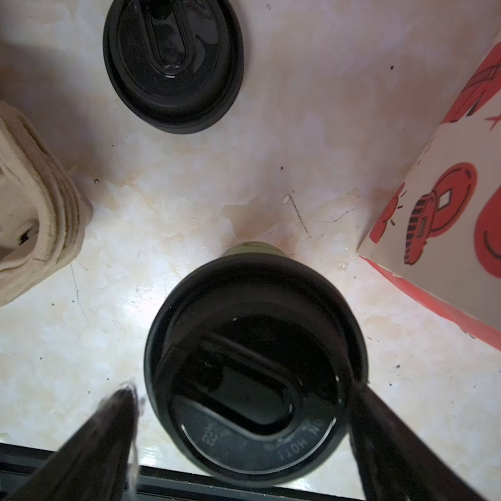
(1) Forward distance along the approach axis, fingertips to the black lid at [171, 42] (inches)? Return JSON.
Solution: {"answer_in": 5.4}
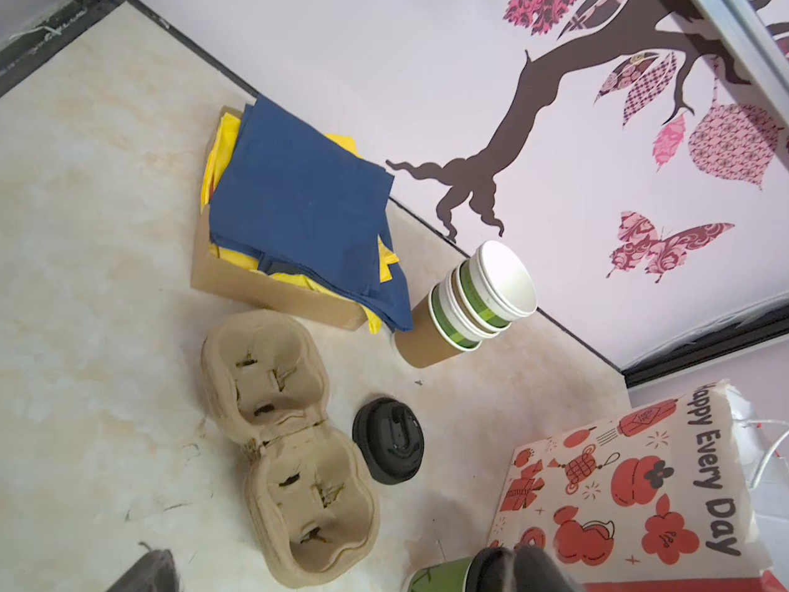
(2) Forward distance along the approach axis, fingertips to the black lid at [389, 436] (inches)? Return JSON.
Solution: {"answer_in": 11.7}
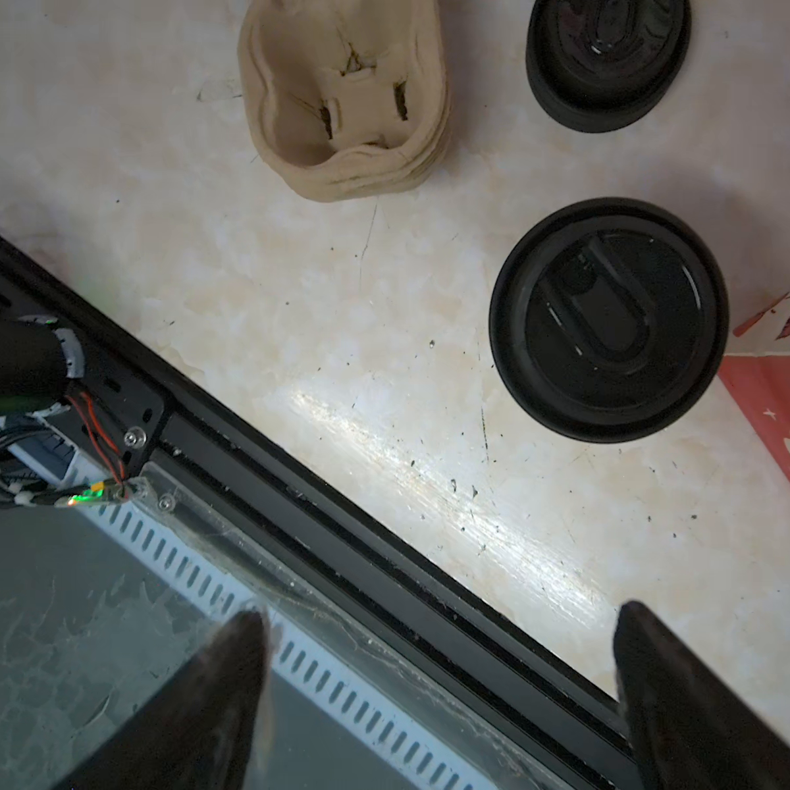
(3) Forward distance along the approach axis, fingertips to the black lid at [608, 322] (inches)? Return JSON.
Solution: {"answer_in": 3.5}
